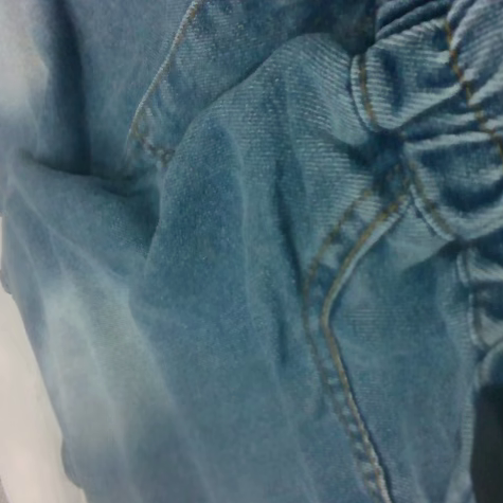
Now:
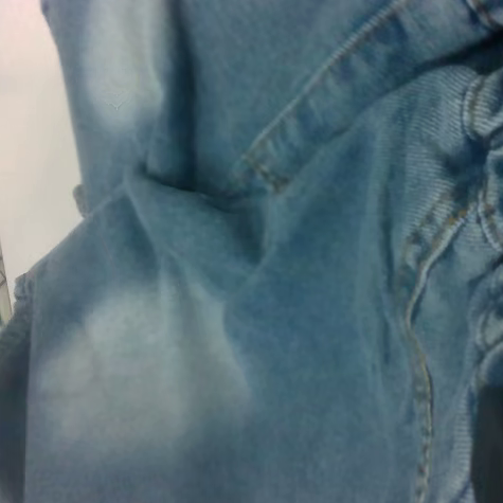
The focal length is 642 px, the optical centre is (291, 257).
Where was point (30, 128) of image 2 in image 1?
out of view
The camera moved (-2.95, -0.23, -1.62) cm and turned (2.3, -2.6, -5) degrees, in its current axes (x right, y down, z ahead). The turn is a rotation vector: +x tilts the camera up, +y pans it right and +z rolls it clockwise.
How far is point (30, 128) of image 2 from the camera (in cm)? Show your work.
Match in image 1: out of view, so can't triangulate
Estimated depth ~ 68.7 cm
